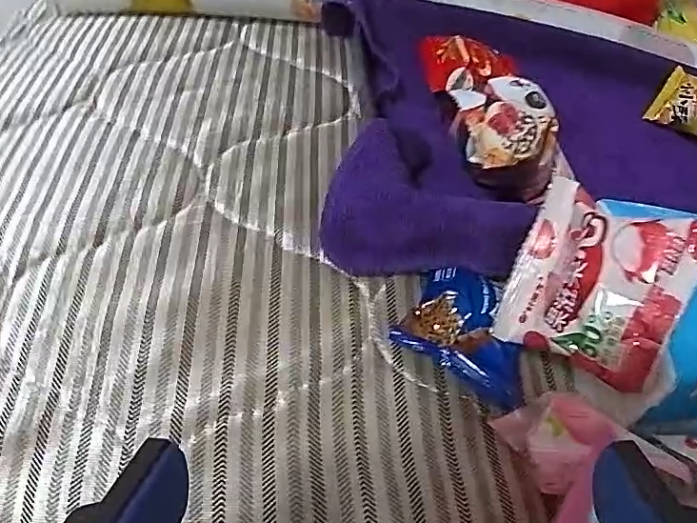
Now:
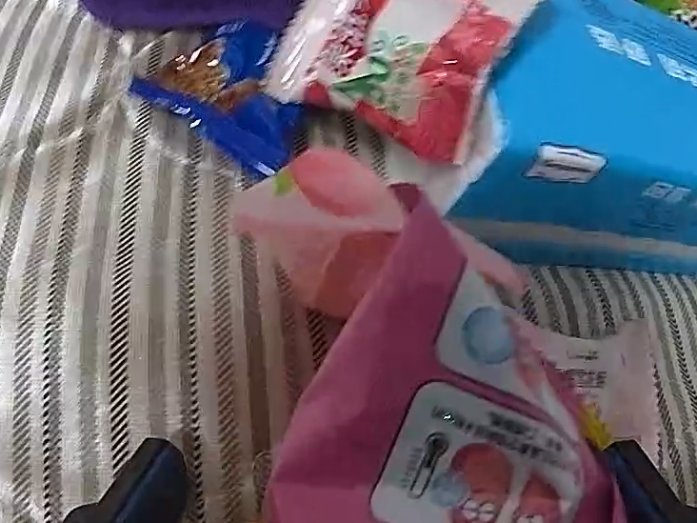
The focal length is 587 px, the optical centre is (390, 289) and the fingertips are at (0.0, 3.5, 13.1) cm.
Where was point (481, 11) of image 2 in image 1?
[659, 292]
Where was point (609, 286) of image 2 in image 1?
out of view
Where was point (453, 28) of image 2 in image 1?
[642, 304]
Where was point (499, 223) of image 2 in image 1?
[666, 423]
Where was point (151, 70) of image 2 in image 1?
[396, 316]
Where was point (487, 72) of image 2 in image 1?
[667, 339]
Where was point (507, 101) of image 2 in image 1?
[676, 354]
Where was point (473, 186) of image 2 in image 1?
[654, 408]
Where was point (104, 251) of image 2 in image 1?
[393, 465]
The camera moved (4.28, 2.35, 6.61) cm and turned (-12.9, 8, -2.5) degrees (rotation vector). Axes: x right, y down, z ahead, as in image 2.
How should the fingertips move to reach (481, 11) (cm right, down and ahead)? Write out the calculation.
In image 1: (659, 292)
Lens distortion: too large to triangulate
Estimated depth ≈ 11.3 cm
Right of the camera ≈ 1.9 cm
Down from the camera ≈ -5.9 cm
Offset = (right, down, depth) − fingertips = (1.9, -5.9, 11.3) − (0.0, 3.5, 13.1) = (1.9, -9.4, -1.8) cm
Between the fingers? no
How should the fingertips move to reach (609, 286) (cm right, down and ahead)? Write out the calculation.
In image 1: out of view, so can't triangulate
Estimated depth ≈ 18.6 cm
Right of the camera ≈ 7.3 cm
Down from the camera ≈ -0.1 cm
Offset = (right, down, depth) − fingertips = (7.3, -0.1, 18.6) − (0.0, 3.5, 13.1) = (7.3, -3.6, 5.5) cm
Between the fingers? no
